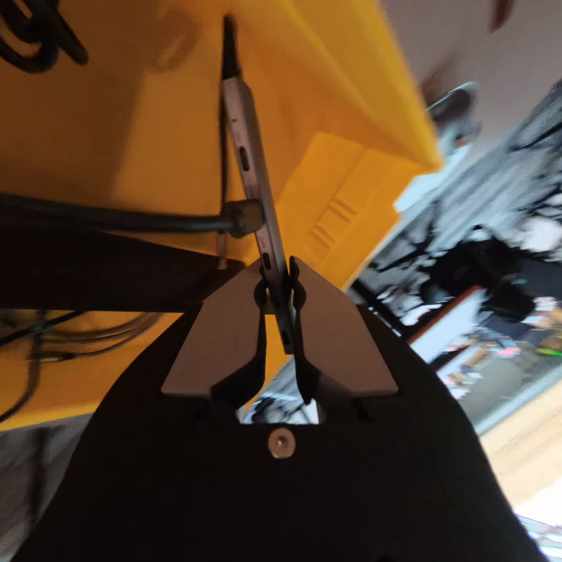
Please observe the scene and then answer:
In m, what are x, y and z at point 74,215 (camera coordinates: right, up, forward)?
(-0.075, 0.024, 0.086)

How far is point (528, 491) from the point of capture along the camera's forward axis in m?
4.043

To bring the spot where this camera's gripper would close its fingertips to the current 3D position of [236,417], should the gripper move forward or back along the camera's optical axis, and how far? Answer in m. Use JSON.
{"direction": "back", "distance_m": 0.095}

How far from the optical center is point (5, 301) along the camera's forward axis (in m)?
0.094

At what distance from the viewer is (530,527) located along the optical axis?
3.955 metres

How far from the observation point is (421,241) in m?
1.882

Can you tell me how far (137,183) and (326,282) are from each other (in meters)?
0.141

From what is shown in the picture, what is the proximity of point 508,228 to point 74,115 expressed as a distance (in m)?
4.341

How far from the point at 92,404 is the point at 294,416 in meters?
3.811

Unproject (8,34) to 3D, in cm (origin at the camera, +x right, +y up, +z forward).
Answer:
(-11.5, 10.4, 10.0)

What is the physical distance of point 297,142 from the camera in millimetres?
190

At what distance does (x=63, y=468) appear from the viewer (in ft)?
4.738

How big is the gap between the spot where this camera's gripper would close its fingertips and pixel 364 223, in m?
0.063

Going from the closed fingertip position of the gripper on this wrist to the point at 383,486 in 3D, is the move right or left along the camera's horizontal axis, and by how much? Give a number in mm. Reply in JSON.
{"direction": "right", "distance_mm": 19}

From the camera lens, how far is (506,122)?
0.313m

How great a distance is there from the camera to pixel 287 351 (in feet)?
0.424

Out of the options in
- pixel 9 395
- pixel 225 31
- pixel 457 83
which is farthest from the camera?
pixel 457 83

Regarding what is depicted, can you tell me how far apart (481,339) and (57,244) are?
13.790ft

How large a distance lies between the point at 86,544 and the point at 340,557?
0.131 ft

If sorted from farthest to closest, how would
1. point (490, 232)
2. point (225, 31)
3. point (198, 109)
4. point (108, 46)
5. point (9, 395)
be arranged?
point (490, 232)
point (9, 395)
point (198, 109)
point (108, 46)
point (225, 31)

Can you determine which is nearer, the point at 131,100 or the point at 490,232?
the point at 131,100

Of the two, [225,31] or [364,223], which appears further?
[364,223]

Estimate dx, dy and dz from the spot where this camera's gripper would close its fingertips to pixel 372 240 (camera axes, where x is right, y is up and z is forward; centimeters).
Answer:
(6.1, 1.3, 0.4)

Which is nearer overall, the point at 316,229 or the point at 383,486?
the point at 383,486

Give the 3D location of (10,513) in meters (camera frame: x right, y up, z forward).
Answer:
(-1.804, -1.556, 1.576)

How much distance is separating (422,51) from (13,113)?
0.280 meters

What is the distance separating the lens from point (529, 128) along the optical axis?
1.770 meters
